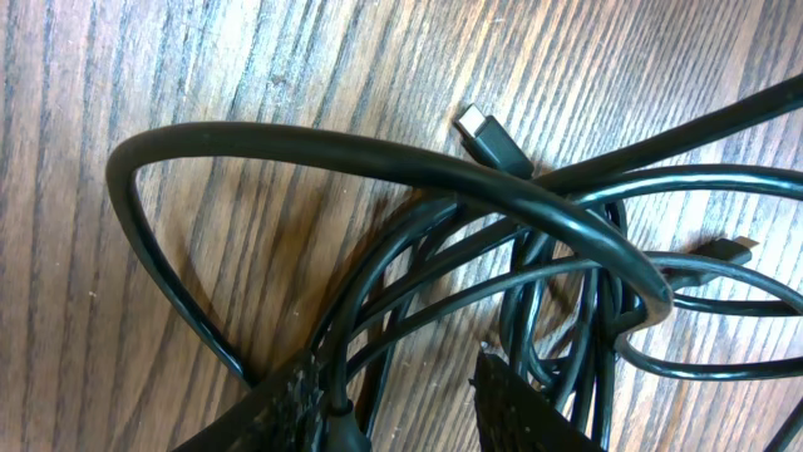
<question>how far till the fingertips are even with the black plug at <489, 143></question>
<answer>51 millimeters.</answer>
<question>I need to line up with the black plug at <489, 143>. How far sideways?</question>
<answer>Right by 27 millimeters.</answer>
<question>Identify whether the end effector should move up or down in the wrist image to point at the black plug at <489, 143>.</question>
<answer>Up.</answer>
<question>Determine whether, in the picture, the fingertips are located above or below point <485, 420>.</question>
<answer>Above.</answer>
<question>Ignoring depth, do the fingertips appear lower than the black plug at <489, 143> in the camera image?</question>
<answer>Yes.</answer>
